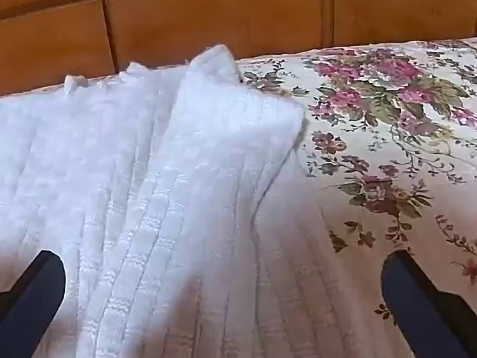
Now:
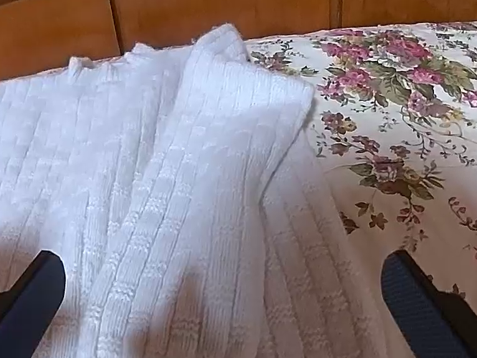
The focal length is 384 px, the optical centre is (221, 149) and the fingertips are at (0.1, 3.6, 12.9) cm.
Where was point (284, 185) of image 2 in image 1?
[275, 204]
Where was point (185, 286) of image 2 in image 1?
[178, 302]
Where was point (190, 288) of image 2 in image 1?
[183, 304]
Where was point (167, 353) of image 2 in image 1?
out of view
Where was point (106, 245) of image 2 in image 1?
[102, 262]
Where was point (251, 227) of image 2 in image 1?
[243, 246]
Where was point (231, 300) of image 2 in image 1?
[223, 316]
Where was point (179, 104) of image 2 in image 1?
[172, 124]
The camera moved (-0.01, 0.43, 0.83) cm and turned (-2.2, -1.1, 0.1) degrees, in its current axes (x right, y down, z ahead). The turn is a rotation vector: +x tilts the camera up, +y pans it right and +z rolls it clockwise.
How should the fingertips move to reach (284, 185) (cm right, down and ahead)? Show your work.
Match in image 1: (275, 204)
Lens distortion: small
Corrected for the turn = (275, 204) rotated by (2.2, 1.1, -0.1) degrees = (282, 189)
Shift in y = 189 - 185 = 4 px, too small to triangulate
Depth: about 28.5 cm
Right of the camera = (x - centre x) * depth / focal length = (284 - 221) * 28.5 / 384 = 4.7 cm
Down from the camera = (y - centre y) * depth / focal length = (185 - 149) * 28.5 / 384 = 2.7 cm
From the fingertips = (right, down, depth) - fingertips = (4.7, 2.7, 28.5) - (0.1, 3.6, 12.9) = (4.6, -0.9, 15.6) cm
Between the fingers? no
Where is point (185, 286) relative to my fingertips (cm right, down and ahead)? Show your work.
Match in image 1: (178, 302)
Lens distortion: too large to triangulate
Depth: about 20.3 cm
Right of the camera: about -2.0 cm
Down from the camera: about 7.6 cm
From the fingertips = (right, down, depth) - fingertips = (-2.0, 7.6, 20.3) - (0.1, 3.6, 12.9) = (-2.1, 4.0, 7.4) cm
Between the fingers? no
